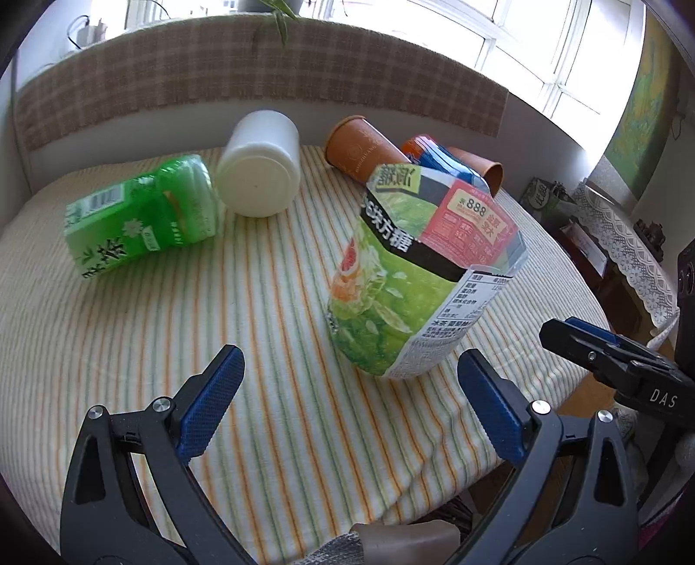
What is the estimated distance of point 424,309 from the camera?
0.102 meters

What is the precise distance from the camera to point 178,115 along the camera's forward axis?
27.4 centimetres

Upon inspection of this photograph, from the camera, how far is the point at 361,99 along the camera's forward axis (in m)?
0.357

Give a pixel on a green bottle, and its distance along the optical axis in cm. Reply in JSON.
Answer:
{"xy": [139, 217], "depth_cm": 13.2}

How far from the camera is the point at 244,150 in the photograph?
173 mm

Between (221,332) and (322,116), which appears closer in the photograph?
(221,332)

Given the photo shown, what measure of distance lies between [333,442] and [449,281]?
10.0cm

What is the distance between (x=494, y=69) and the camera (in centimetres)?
102.4

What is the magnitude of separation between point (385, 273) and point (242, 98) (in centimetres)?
35.9

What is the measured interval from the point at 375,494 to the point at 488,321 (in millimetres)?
163

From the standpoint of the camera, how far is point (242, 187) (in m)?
0.191

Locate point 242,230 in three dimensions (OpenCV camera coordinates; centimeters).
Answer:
(-8.8, -3.7, 20.8)

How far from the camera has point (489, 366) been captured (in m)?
0.089

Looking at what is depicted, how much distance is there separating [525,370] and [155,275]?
0.977 ft

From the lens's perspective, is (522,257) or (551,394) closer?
(522,257)

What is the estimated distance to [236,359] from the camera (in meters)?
0.102

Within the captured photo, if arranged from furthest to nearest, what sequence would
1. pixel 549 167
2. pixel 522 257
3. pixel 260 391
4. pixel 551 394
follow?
pixel 549 167
pixel 551 394
pixel 260 391
pixel 522 257

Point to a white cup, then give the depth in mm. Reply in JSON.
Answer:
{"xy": [261, 174], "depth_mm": 187}

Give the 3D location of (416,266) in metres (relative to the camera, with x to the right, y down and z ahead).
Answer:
(0.024, -0.003, 0.092)
